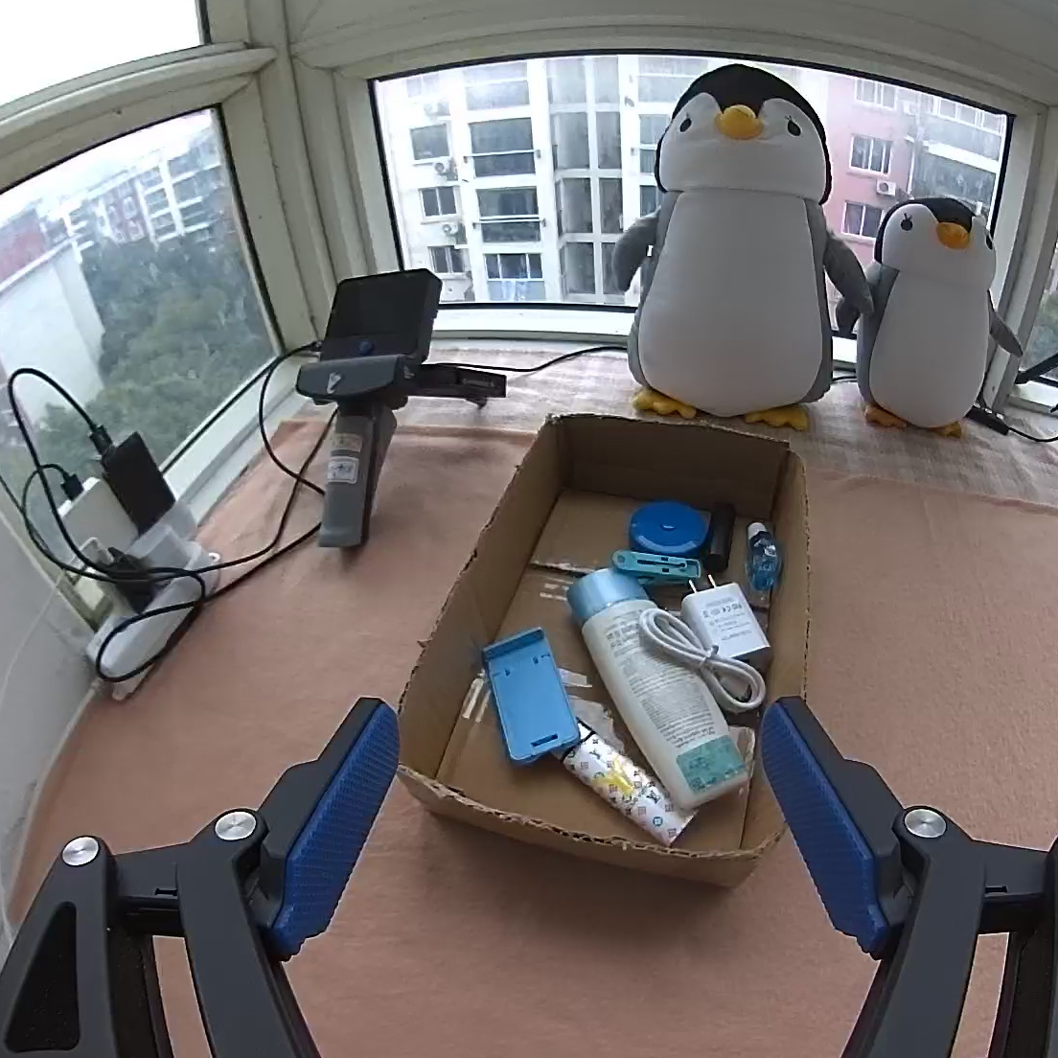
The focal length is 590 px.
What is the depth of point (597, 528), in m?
0.389
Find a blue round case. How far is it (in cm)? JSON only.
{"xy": [667, 530], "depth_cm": 36.3}
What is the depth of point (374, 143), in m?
0.473
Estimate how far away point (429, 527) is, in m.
0.405
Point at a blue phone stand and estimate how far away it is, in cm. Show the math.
Pixel: (531, 693)
Opposite edges: (493, 710), (564, 687)
Apparent size = √((564 - 493)² + (710 - 687)²) = 75 px
True size ≈ 3.8 cm
Depth = focal length · true size / apparent size = 590 · 3.8 / 75 = 29.9 cm
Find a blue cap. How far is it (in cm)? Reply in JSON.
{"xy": [607, 595], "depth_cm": 31.5}
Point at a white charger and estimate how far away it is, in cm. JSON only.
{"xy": [727, 626], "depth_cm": 30.4}
